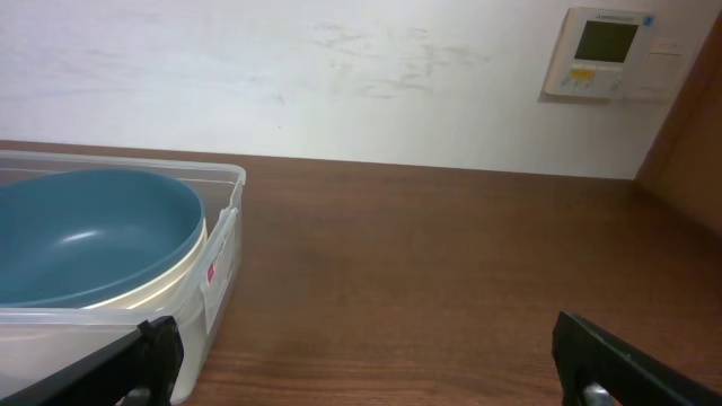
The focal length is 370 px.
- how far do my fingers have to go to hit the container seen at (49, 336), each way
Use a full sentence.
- For the tool tip to get to the container seen at (49, 336), move it 16.4 cm to the left, 7.4 cm down and 7.2 cm forward.
